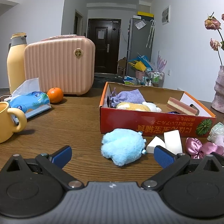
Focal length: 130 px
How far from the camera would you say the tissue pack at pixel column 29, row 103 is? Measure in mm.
330 mm.

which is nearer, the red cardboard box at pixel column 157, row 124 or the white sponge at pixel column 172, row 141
The white sponge.

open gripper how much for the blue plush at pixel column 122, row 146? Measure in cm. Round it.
8 cm.

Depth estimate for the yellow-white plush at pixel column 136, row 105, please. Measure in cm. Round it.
34 cm.

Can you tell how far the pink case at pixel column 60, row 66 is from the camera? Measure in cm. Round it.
45 cm.

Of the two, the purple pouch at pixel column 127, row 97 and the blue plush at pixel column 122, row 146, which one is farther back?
The purple pouch.

